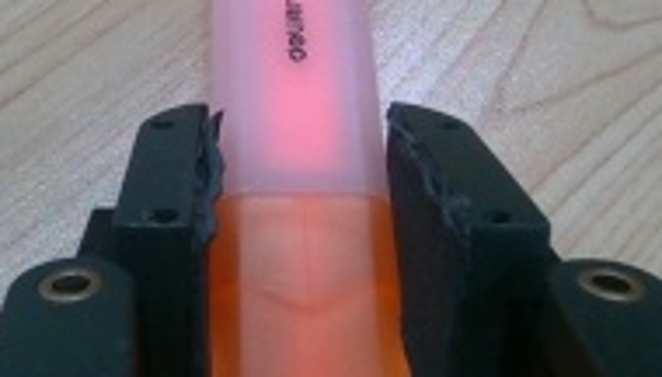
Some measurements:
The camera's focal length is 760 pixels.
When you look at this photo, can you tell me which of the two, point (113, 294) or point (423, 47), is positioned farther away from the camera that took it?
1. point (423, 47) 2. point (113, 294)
1. point (423, 47)

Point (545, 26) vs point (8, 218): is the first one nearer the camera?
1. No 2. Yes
1. No

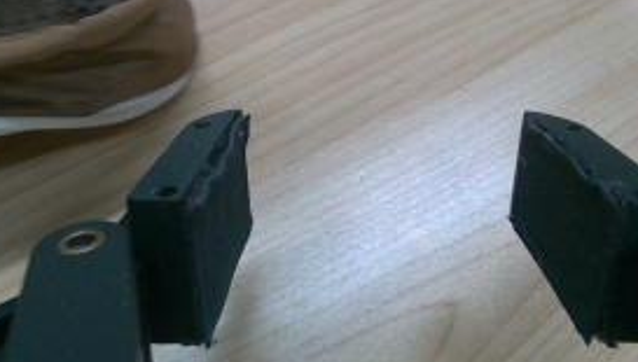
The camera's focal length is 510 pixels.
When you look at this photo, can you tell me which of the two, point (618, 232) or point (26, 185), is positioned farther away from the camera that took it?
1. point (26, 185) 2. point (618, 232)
1. point (26, 185)

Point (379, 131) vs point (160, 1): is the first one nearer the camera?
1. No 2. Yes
1. No

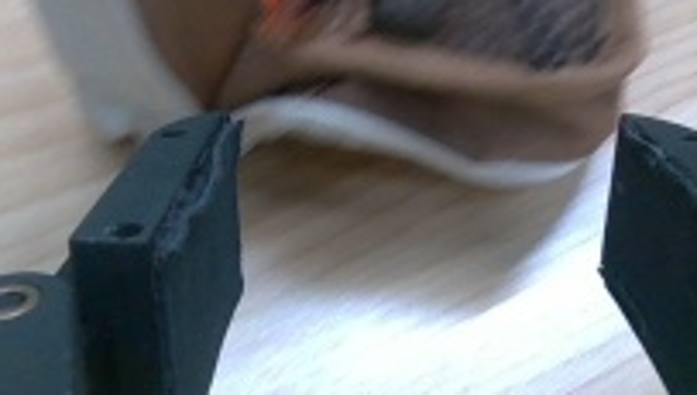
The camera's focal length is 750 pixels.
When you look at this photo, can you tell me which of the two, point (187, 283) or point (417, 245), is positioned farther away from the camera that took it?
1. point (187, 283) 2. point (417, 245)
2. point (417, 245)

